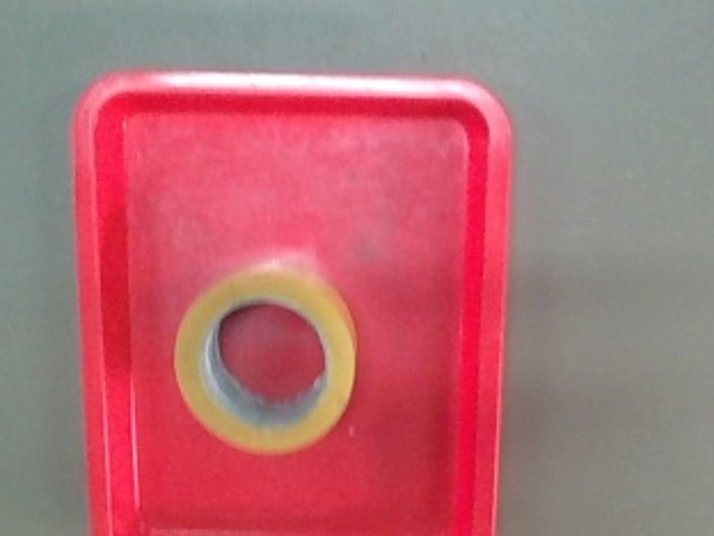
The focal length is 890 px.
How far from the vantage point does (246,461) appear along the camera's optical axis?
602 mm

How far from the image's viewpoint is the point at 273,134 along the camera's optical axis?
0.565 m

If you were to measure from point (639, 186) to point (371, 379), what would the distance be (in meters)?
0.215

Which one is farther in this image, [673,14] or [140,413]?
[140,413]

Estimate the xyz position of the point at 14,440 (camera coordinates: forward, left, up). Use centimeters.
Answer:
(60.7, 23.2, -11.8)

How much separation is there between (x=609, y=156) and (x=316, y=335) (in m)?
0.222

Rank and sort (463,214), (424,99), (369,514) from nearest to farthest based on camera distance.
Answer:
(424,99), (463,214), (369,514)

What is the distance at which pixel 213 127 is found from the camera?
566 mm

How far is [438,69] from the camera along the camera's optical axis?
55.7cm

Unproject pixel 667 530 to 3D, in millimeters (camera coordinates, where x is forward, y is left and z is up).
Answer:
(598, -215, -182)

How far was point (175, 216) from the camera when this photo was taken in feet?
1.894

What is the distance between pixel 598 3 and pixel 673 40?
0.174 feet

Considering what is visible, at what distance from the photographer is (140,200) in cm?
57.6

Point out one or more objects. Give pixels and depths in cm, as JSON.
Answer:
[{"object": "tape", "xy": [202, 372], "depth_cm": 54.7}, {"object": "red tray", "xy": [417, 200], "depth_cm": 56.8}]

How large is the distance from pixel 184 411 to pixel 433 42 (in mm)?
291

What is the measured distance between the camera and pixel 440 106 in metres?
0.540

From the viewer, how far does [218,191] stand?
0.574 m
